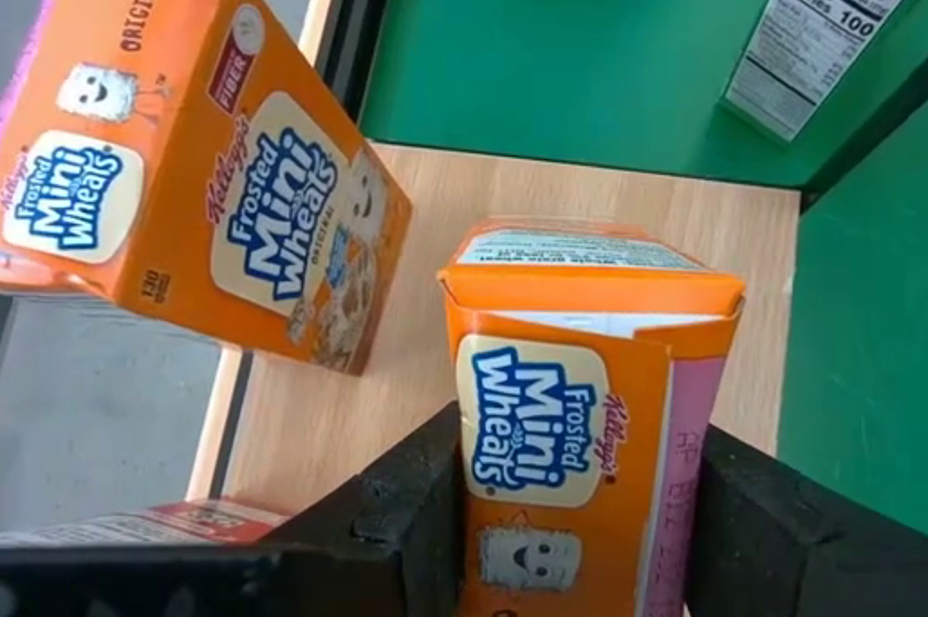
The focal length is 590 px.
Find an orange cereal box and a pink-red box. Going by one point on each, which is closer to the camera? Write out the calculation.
Orange cereal box: pixel (567, 408), depth: about 7.5 cm
Pink-red box: pixel (145, 524), depth: about 14.9 cm
Compare the depths: 7.5 < 14.9
Closer to the camera: orange cereal box
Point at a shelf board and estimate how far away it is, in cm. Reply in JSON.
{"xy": [721, 230], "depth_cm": 21.2}
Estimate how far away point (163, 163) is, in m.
0.107
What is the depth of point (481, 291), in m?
0.074
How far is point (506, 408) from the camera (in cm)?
7.5
